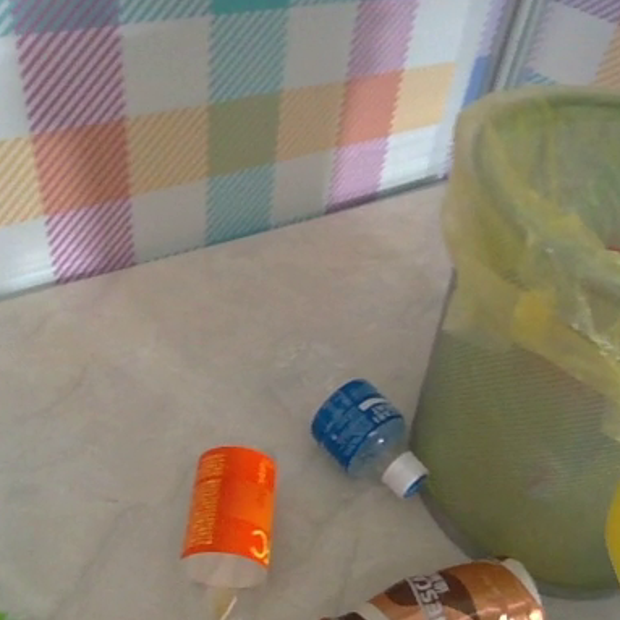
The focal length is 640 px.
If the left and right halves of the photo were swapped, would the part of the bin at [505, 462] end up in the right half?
no
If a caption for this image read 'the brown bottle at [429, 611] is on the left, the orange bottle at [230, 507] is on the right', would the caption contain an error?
yes
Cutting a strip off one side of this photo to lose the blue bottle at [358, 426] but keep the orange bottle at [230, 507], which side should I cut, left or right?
right
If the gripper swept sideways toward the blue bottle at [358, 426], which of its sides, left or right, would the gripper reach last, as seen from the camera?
right
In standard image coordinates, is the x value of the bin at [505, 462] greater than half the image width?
yes
